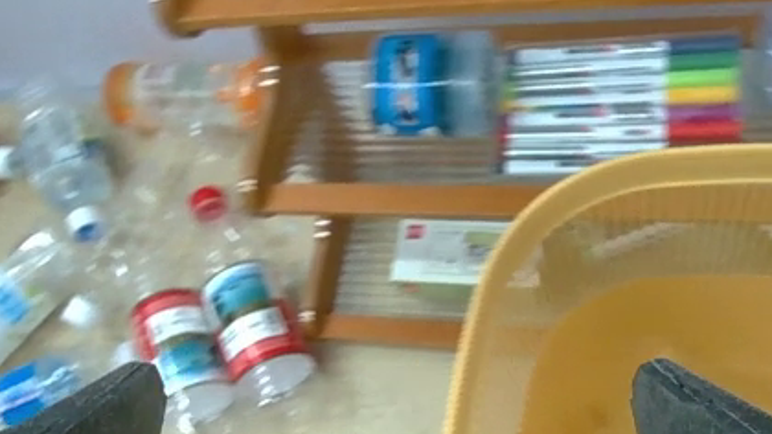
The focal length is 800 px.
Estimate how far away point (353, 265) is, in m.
0.665
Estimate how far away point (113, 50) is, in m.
0.773
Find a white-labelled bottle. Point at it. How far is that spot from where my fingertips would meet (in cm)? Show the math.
Where the fingertips would meet: pixel (396, 373), depth ≈ 15.0 cm
White-labelled bottle: pixel (261, 342), depth ≈ 59.9 cm
Forward = object depth − fingertip depth = 59.9 − 15.0 = 44.9 cm
Right of the fingertips ≈ -10.6 cm
Down from the fingertips ≈ 2.5 cm
Total distance = √(forward² + right² + down²) = √(44.9² + (-10.6)² + 2.5²) = 46.2 cm
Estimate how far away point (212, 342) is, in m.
0.627
